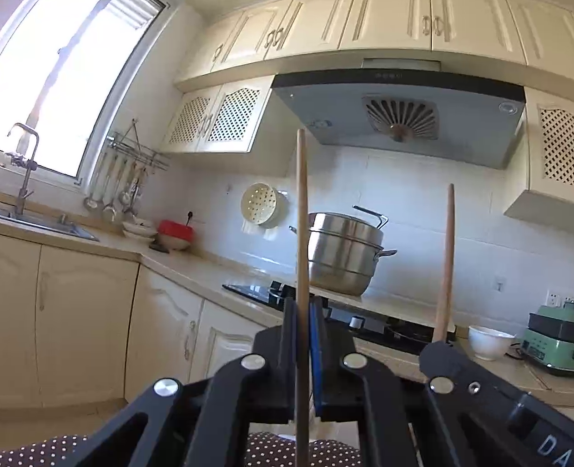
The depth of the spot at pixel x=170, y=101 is 152.9 centimetres.
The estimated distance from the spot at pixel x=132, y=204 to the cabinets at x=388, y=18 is 162.7 centimetres.
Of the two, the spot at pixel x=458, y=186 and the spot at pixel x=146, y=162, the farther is the spot at pixel x=146, y=162.
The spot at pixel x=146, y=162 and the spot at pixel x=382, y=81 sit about 137.3 centimetres from each other.
